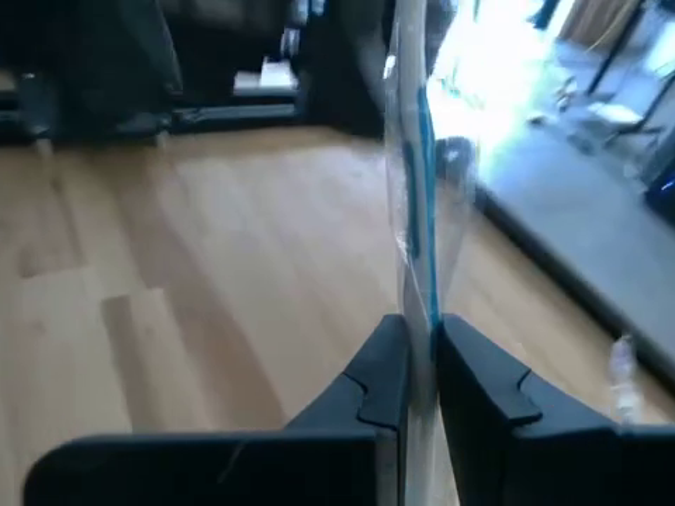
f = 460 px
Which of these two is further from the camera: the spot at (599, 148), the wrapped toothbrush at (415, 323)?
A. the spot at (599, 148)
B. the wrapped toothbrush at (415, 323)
A
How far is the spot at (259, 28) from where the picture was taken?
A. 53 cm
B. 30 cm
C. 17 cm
C
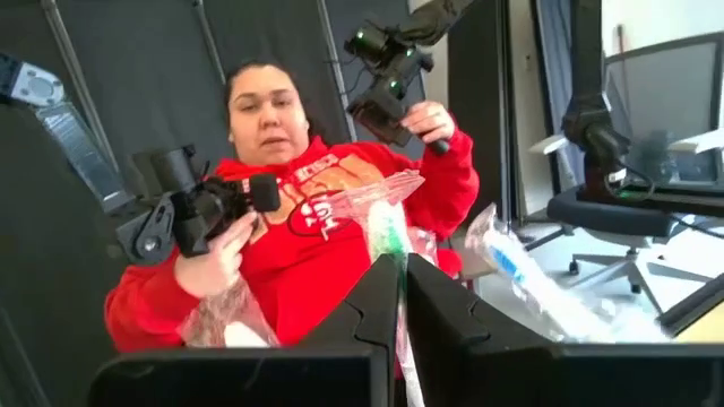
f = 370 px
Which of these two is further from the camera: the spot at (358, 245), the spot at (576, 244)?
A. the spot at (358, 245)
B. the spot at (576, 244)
B
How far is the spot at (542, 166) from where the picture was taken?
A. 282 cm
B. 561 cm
A
